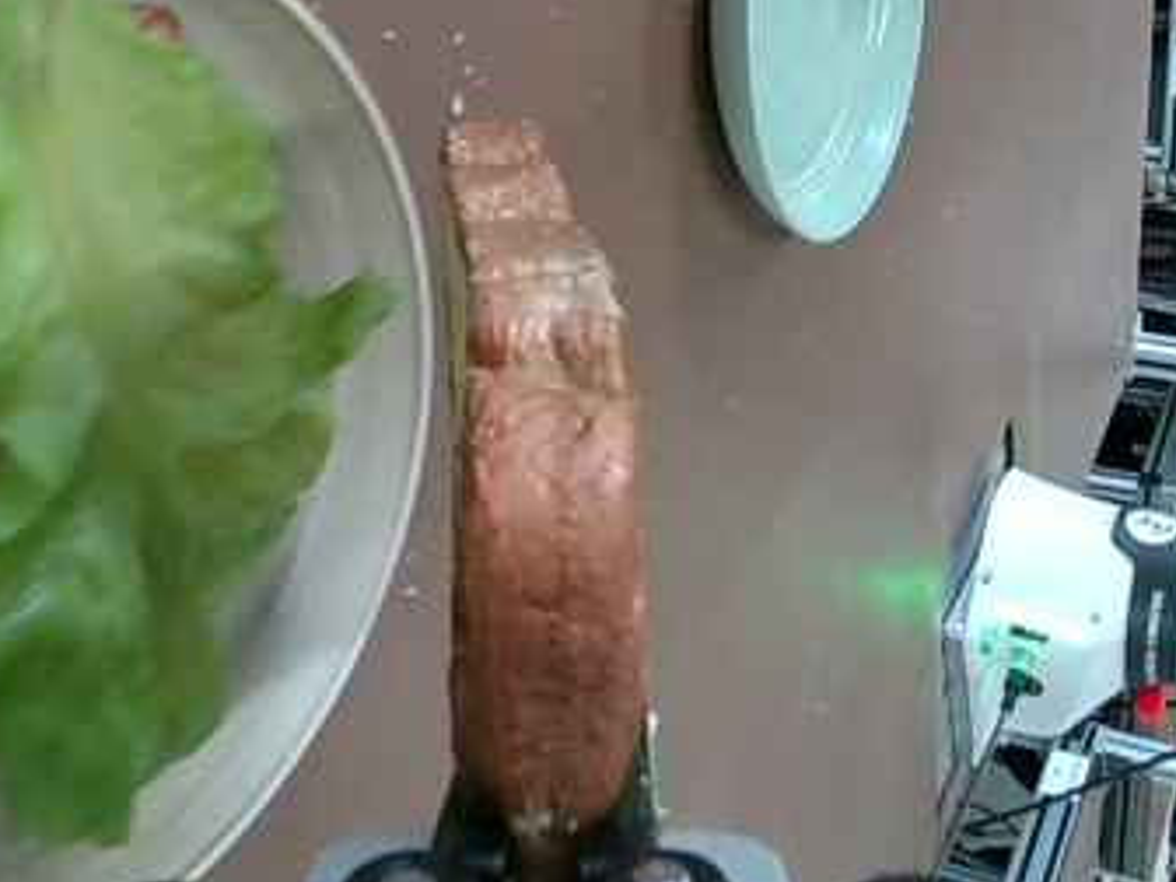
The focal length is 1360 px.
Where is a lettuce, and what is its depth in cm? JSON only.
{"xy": [92, 425], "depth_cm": 22.1}
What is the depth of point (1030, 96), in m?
0.979
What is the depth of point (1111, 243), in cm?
137.3
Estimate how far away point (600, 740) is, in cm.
12.6
